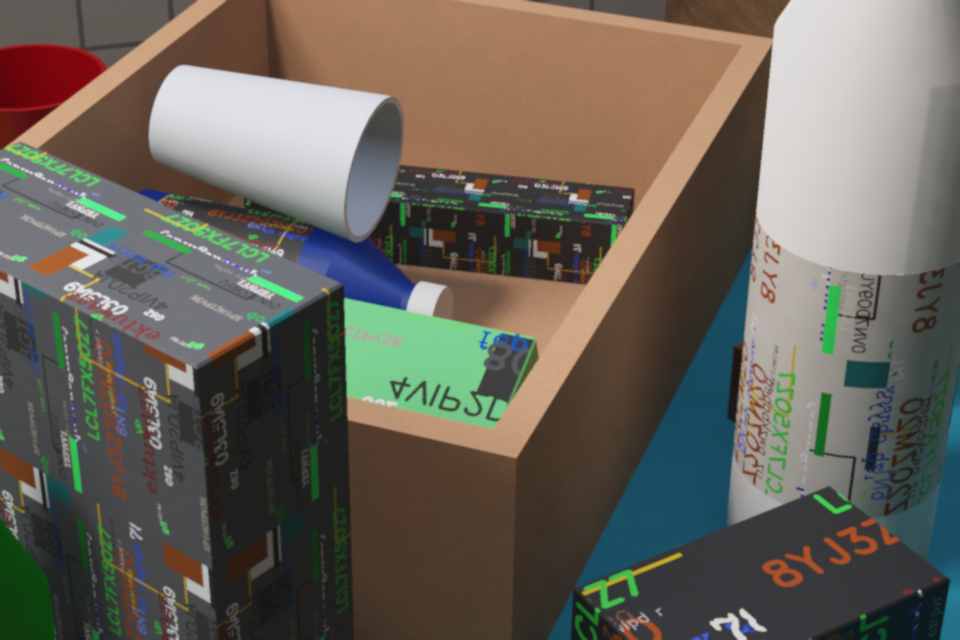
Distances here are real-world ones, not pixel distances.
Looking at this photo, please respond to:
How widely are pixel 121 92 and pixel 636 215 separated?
27.7cm

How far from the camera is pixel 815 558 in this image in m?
0.713

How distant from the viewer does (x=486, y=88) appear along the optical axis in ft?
3.513

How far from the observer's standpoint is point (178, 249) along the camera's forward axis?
0.594m

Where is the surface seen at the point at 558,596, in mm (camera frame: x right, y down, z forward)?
(32, 112, 794)

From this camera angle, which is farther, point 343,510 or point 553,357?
point 553,357

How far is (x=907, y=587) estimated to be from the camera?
2.294 ft

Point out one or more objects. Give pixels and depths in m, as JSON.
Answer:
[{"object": "cup", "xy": [283, 144], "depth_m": 0.896}]

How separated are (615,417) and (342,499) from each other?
9.28 inches

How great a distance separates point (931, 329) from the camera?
0.754 m

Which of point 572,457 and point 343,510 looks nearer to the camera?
point 343,510

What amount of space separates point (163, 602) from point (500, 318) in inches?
16.47

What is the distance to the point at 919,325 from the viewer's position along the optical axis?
750mm

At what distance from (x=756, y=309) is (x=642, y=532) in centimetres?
12.6

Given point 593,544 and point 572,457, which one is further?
point 593,544

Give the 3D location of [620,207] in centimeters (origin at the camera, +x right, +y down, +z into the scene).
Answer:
(7.3, -5.9, 101.8)

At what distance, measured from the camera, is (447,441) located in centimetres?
70.0

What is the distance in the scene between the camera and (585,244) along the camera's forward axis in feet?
3.323
